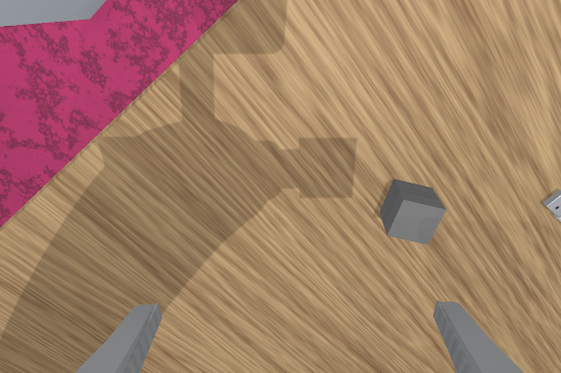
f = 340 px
sideways offset the block vs gripper
Measure in millimeters. Just the number. Count right as positive.
=> +62
Forward gap along the approach axis between gripper tips and the block? Measure in millimeters. Just the number.
=> 97
